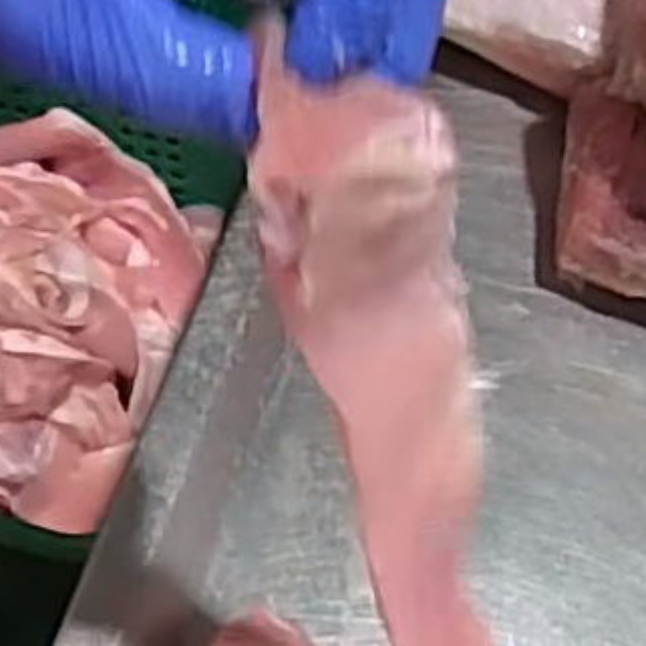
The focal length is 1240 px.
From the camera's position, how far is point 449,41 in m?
0.722

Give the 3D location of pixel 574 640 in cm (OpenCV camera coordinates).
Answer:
(11.5, 14.5, 57.0)

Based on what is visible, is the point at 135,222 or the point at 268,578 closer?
the point at 268,578

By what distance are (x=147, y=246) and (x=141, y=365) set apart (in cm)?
9.5

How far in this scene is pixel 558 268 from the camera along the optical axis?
2.169 feet

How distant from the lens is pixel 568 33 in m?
0.691

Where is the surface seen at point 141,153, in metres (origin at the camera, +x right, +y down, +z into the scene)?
(-0.136, -0.127, 0.923)

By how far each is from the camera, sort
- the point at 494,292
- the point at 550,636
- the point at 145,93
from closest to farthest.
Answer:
the point at 145,93 → the point at 550,636 → the point at 494,292

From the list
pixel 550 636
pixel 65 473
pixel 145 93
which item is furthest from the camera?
pixel 65 473

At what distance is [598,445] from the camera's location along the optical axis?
624 mm

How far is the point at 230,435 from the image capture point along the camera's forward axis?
0.591 metres

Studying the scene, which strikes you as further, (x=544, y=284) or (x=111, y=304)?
(x=111, y=304)

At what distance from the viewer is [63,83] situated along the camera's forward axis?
0.253 meters

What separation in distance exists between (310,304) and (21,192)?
642mm

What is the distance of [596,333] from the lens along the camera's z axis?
665 mm

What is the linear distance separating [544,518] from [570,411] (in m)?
0.061

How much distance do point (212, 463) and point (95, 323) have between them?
0.944ft

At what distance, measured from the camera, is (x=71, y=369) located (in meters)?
0.829

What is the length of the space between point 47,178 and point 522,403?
439 millimetres

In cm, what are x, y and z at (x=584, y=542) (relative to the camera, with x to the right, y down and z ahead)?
(12.5, 10.5, 59.8)

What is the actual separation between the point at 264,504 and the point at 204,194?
1.371 feet

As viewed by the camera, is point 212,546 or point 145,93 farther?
point 212,546

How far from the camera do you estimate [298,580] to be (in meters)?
0.574
